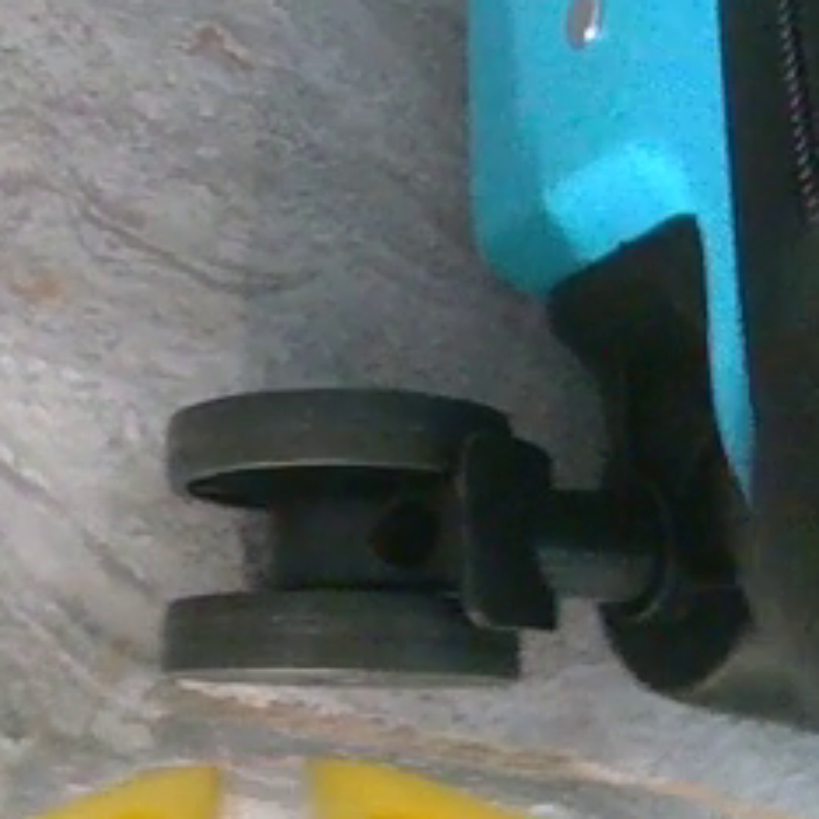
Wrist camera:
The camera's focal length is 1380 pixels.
Query: What's the biggest dimension of the black wheel at pixel (330, 635) (meters)? Just the number.
Result: 0.052
Query: Width across the black wheel at pixel (330, 635), please. Give it in meters. Just the number.
Result: 0.013
